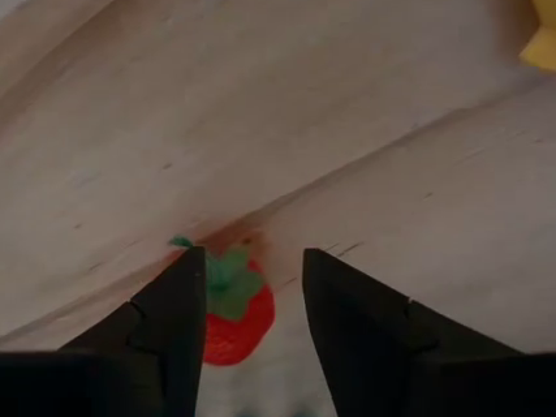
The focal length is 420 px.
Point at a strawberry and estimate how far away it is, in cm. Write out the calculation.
Pixel: (241, 299)
Edge pixels: (238, 363), (241, 248)
Size in the image = √((241 - 238)² + (363 - 248)²) = 115 px
Real size ≈ 3.6 cm
Distance = focal length · real size / size in the image = 420 · 3.6 / 115 = 13.1 cm
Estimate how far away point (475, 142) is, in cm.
13.3
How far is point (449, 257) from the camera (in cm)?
15.4
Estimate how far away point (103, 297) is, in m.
0.170
